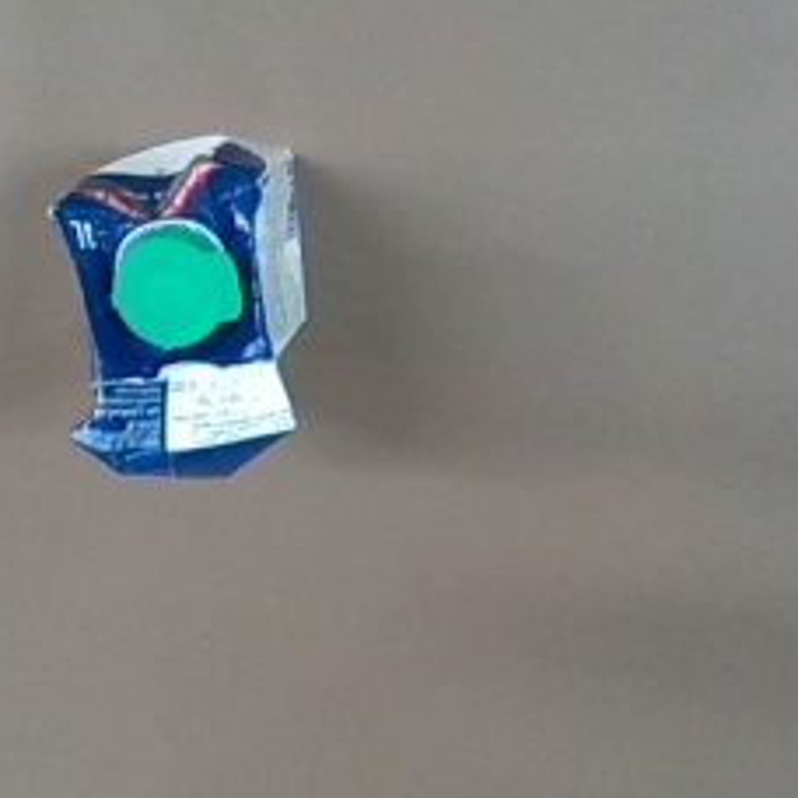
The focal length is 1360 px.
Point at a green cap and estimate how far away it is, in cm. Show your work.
Position in the image: (173, 295)
Opposite edges: (137, 228), (207, 333)
Size in pixels = √((207 − 137)² + (333 − 228)²) = 126 px
Physical size ≈ 3.3 cm
Depth = focal length × physical size ÷ size in pixels = 1360 × 3.3 ÷ 126 = 35.6 cm
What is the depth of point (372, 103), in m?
0.54
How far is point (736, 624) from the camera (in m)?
0.59
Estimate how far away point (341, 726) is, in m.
0.61
